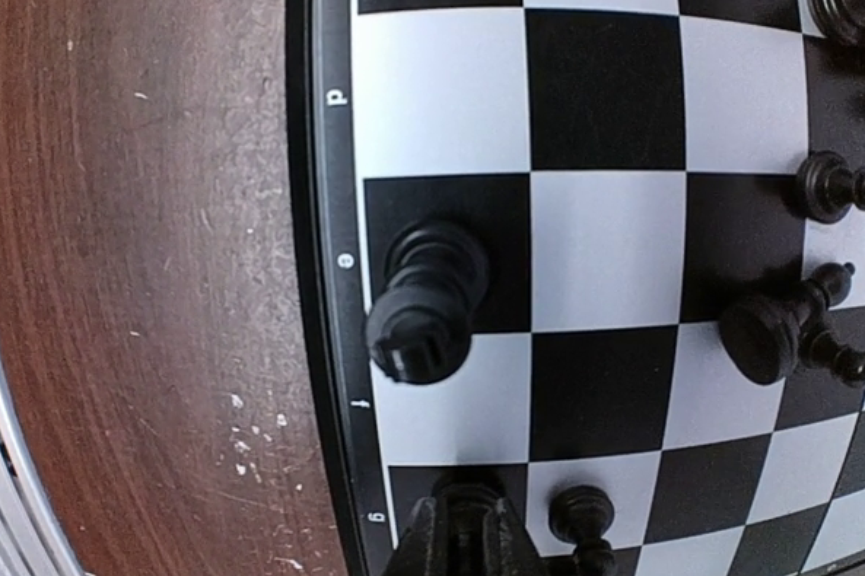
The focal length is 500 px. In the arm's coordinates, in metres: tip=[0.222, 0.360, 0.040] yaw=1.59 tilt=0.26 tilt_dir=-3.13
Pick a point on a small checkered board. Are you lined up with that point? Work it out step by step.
Small checkered board: pixel (601, 88)
Where the gripper would land: (466, 518)
Offset right in the image ≈ 0.027 m
Offset up in the image ≈ 0.085 m
Image right, in the arm's axes = (cos(yaw), sin(yaw)) = (cos(1.59), sin(1.59)) = (-0.019, 1.000)
Image up, in the arm's axes = (-sin(yaw), cos(yaw)) = (-1.000, -0.019)
Move = offset right × image right + offset up × image up = 0.027 × (-0.019, 1.000) + 0.085 × (-1.000, -0.019) = (-0.086, 0.025) m
Target = tip + move = (0.222, 0.360) + (-0.086, 0.025) = (0.136, 0.385) m
Length of the move = √((-0.086)² + 0.025²) = 0.090 m
Lined up (within 0.02 m)? 0.090 ≥ 0.02, so no
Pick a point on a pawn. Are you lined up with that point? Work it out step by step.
Pawn: pixel (832, 187)
Where the gripper would land: (466, 518)
Offset right in the image ≈ 0.075 m
Offset up in the image ≈ 0.068 m
Image right, in the arm's axes = (cos(yaw), sin(yaw)) = (cos(1.59), sin(1.59)) = (-0.019, 1.000)
Image up, in the arm's axes = (-sin(yaw), cos(yaw)) = (-1.000, -0.019)
Move = offset right × image right + offset up × image up = 0.075 × (-0.019, 1.000) + 0.068 × (-1.000, -0.019) = (-0.069, 0.074) m
Target = tip + move = (0.222, 0.360) + (-0.069, 0.074) = (0.153, 0.434) m
Length of the move = √((-0.069)² + 0.074²) = 0.101 m
Lined up (within 0.02 m)? 0.101 ≥ 0.02, so no
